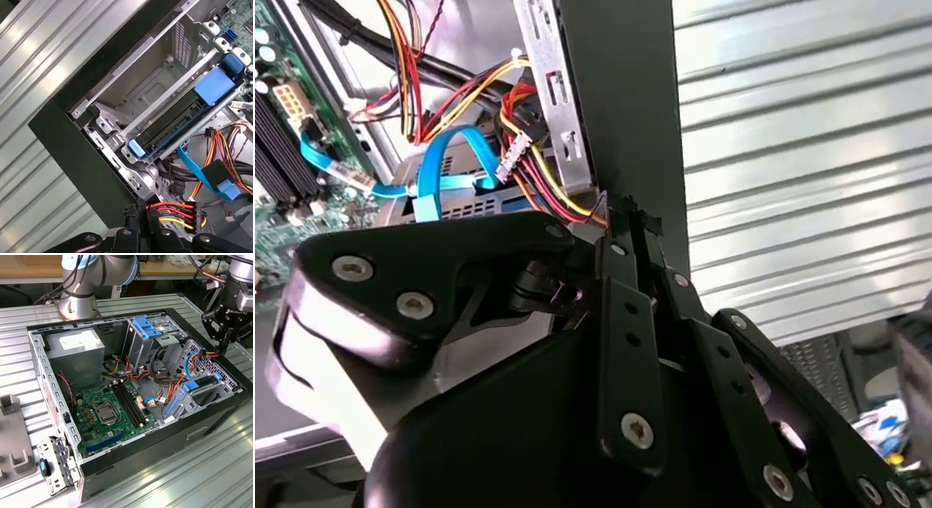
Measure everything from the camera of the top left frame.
The distance separating the disk at (180, 122) and the spot at pixel (4, 177) is roughly 364 mm.
The range from the camera to the spot at pixel (4, 177) is 408 mm.
The distance from the camera to the spot at pixel (85, 117) is 194 mm.
The scene depth at the disk at (180, 122) is 193 mm.
From the lens, the spot at pixel (68, 105) is about 193 mm away.
The photo places the spot at pixel (52, 230) at a depth of 386 mm.
The camera is separated from the spot at pixel (51, 145) by 196 mm.
The camera's distance to the spot at pixel (58, 40) comes out to 390 mm.
